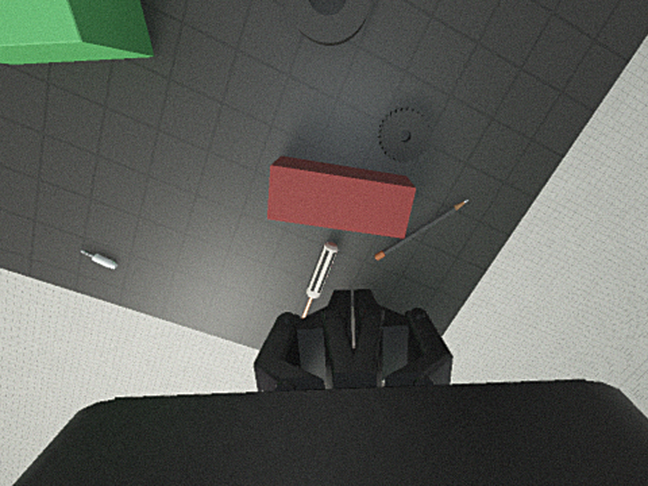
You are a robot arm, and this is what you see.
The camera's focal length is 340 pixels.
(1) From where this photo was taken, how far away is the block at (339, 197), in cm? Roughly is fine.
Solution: That's 30 cm.
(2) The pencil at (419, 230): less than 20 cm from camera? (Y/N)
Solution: N
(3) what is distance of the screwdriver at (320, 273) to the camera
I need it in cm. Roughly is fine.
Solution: Roughly 37 cm.
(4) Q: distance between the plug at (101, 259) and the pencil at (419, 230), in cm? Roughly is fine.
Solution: Straight line: 34 cm.
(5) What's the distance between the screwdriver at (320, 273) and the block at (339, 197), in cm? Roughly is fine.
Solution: approx 10 cm
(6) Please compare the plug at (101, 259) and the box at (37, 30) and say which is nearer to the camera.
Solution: Pretty sure it's the box.
